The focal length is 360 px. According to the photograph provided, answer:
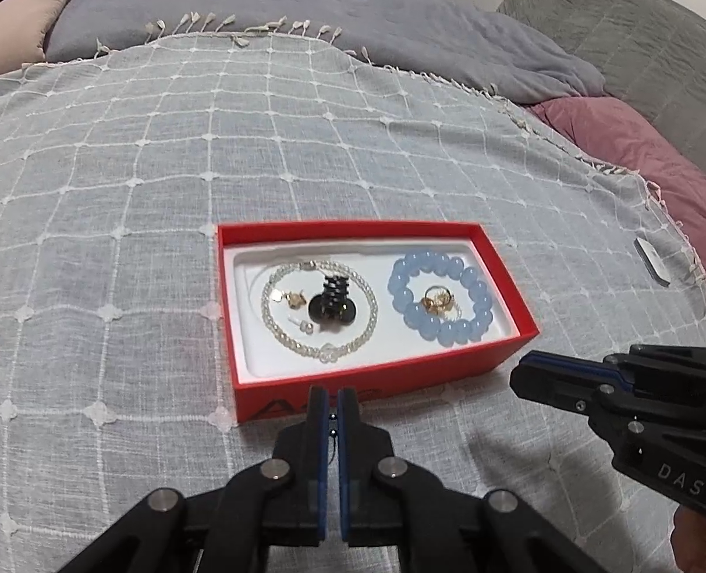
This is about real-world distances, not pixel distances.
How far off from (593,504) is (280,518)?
0.869ft

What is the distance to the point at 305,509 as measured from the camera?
68mm

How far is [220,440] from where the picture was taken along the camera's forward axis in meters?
0.169

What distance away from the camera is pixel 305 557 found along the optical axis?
0.141m

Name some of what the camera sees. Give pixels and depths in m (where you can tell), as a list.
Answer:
- red box (376, 376): 0.165 m
- blue bead bracelet (442, 296)
- clear bead necklace (283, 338)
- grey blanket (346, 22)
- pink pillow (631, 152)
- black hair clip (332, 300): 0.180 m

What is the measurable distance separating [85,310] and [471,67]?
0.887 meters

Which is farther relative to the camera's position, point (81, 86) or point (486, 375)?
point (81, 86)

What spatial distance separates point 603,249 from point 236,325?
49.6 cm

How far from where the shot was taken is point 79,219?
22.6 cm

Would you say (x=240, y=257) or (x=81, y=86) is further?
(x=81, y=86)

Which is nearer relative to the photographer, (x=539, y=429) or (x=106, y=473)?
(x=106, y=473)

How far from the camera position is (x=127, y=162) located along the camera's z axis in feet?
0.916

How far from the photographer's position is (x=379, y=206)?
1.058 ft

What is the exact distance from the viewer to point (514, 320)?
219 mm

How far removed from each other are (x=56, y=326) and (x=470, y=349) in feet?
0.821

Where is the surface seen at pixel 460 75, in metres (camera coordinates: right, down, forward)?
(0.249, -0.481, 0.688)

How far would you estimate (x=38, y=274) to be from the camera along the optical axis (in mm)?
187

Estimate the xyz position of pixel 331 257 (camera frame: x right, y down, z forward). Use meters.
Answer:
(-0.013, -0.017, 0.215)
